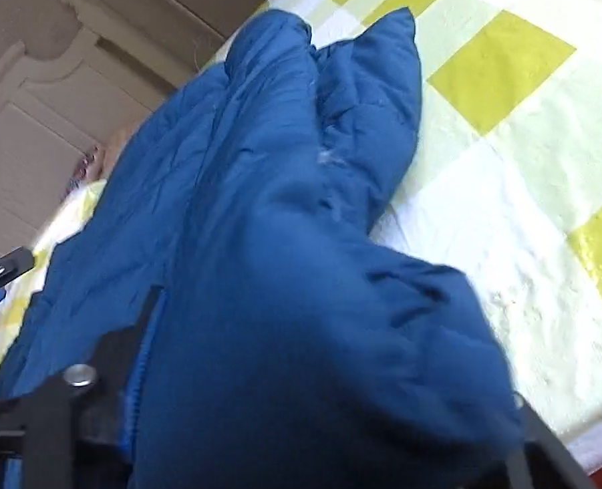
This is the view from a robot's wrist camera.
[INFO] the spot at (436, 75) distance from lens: 0.191 metres
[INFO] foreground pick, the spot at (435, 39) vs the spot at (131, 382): the spot at (131, 382)
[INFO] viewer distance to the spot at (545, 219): 0.122 metres
